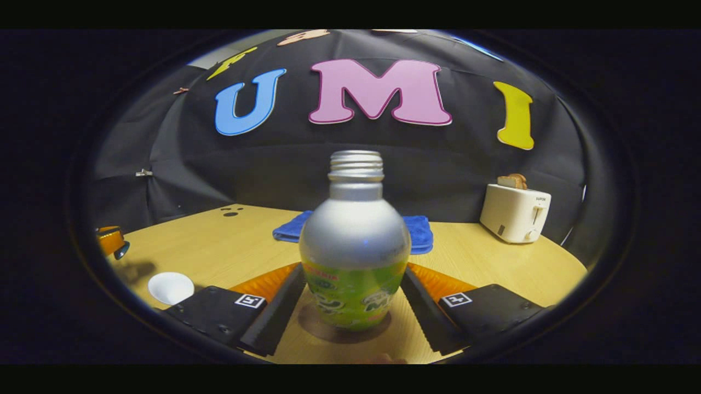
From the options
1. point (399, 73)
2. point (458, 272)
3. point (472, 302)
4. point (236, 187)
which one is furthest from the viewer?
point (236, 187)

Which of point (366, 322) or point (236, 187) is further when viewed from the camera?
point (236, 187)

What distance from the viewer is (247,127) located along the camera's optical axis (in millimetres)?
422

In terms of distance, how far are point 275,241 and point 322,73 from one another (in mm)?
503

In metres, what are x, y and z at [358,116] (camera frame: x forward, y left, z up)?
(0.391, -0.015, 0.244)

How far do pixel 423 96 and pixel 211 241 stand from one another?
2.148 ft

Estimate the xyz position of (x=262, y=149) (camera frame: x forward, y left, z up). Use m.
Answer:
(0.471, 0.282, 0.187)

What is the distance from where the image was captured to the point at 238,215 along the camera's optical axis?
505 millimetres

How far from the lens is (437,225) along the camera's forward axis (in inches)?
18.12

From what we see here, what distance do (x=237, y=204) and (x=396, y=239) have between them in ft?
2.262

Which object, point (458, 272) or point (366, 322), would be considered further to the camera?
point (458, 272)

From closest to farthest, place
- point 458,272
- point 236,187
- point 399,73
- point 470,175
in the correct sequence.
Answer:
1. point 458,272
2. point 399,73
3. point 470,175
4. point 236,187

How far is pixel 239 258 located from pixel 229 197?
1.222 feet

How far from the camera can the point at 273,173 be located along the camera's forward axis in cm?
50.2

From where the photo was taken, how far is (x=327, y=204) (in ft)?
0.301

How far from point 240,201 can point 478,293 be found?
2.188 ft

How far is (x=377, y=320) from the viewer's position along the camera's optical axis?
11.8 centimetres

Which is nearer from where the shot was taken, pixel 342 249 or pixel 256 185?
pixel 342 249

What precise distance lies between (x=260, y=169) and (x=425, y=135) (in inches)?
19.83

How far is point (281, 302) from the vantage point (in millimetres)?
81

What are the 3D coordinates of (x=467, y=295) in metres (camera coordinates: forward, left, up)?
(0.070, -0.067, -0.061)

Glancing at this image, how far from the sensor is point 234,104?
37.7 cm

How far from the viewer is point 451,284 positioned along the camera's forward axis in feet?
0.309
